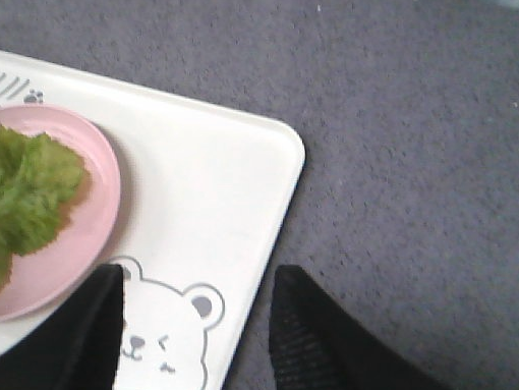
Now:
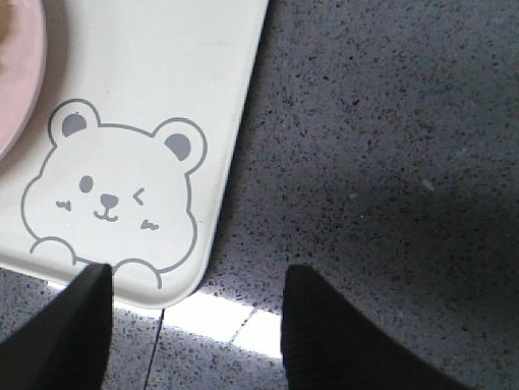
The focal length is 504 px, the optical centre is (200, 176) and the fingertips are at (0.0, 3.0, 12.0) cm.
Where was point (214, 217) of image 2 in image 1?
[224, 369]
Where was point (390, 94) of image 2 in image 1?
[368, 294]
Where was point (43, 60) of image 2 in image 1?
[109, 224]
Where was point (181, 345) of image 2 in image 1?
out of view
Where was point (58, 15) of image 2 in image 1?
[127, 194]
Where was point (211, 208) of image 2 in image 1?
[222, 361]
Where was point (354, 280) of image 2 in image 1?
out of view
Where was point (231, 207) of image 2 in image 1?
[238, 363]
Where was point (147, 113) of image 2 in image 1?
[181, 276]
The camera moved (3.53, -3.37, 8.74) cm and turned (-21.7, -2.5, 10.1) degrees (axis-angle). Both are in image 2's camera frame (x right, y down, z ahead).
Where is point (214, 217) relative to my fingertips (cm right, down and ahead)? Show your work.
Same point in image 1: (224, 369)
Lens distortion: small
Without the rotation = (224, 369) rotated by (21.7, 2.5, -10.1) degrees = (259, 162)
Disparity in y = 162 - 217 = -55 px
Pixels from centre = 162 - 176 = -14 px
Depth = (focal length · move down - pixels from centre · move ahead) / disparity = (504 · (-3.37) - (-14) · 8.74) / (-55) = (-1698.48 - (-122.36)) / (-55) = -1576.12 / (-55) = 28.7 cm
Right of the camera = (x - centre x) · depth / focal length = (214 - 200) · 28.7 / 504 = 0.8 cm
Down from the camera = (y - centre y) · depth / focal length = (217 - 176) · 28.7 / 504 = 2.3 cm
From the fingertips = (right, down, depth) - fingertips = (0.8, 2.3, 28.7) - (0.0, 3.0, 12.0) = (0.8, -0.7, 16.7) cm
Would closing now pinch that exact spot? no
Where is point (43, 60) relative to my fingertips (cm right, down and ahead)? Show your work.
Same point in image 1: (109, 224)
Lens distortion: small
Without the rotation = (109, 224) rotated by (21.7, 2.5, -10.1) degrees = (122, 44)
Disparity in x = 122 - 43 = 79 px
Pixels from centre = 122 - 200 = -78 px
Depth = (focal length · move right - pixels from centre · move ahead) / disparity = (504 · 3.53 - (-78) · 8.74) / 79 = (1779.12 - (-681.72)) / 79 = 2460.84 / 79 = 31.1 cm
Right of the camera = (x - centre x) · depth / focal length = (43 - 200) · 31.1 / 504 = -9.7 cm
Down from the camera = (y - centre y) · depth / focal length = (60 - 176) · 31.1 / 504 = -7.2 cm
From the fingertips = (right, down, depth) - fingertips = (-9.7, -7.2, 31.1) - (0.0, 3.0, 12.0) = (-9.7, -10.2, 19.1) cm
Would closing now pinch that exact spot? no
